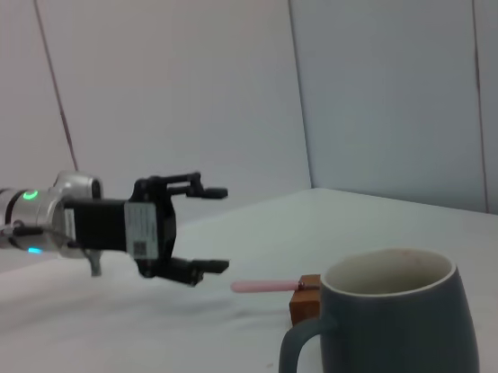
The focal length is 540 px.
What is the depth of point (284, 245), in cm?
70.7
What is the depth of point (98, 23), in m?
0.791
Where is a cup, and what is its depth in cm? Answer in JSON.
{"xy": [404, 346], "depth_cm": 28.5}
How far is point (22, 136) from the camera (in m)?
0.767
